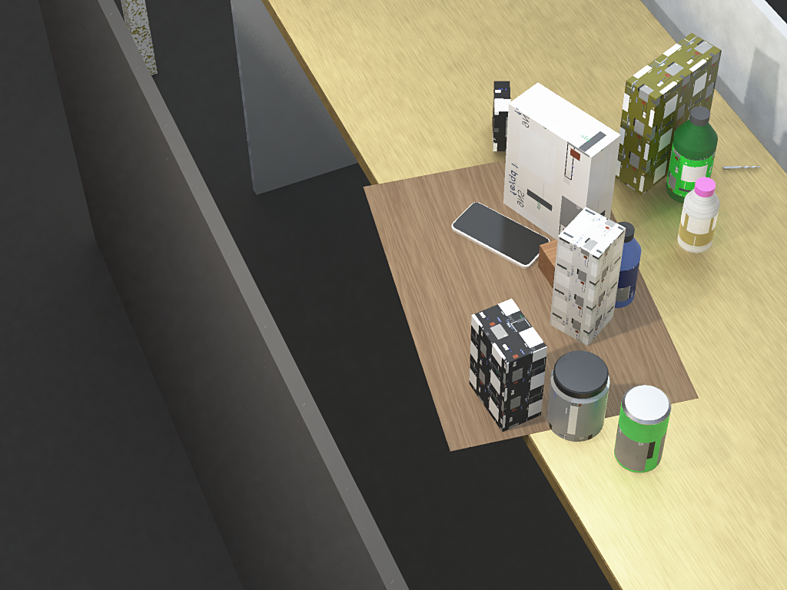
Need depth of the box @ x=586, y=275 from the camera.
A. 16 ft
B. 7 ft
B

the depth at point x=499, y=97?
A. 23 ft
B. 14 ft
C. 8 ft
C

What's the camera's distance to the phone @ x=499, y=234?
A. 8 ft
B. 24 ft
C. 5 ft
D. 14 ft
A

